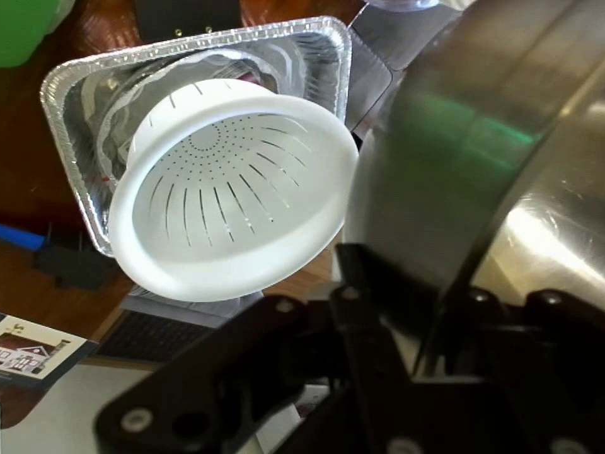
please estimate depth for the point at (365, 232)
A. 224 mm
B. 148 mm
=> B. 148 mm
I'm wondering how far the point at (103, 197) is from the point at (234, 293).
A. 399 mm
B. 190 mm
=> B. 190 mm
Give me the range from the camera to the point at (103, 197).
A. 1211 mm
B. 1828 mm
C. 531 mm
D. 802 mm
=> C. 531 mm
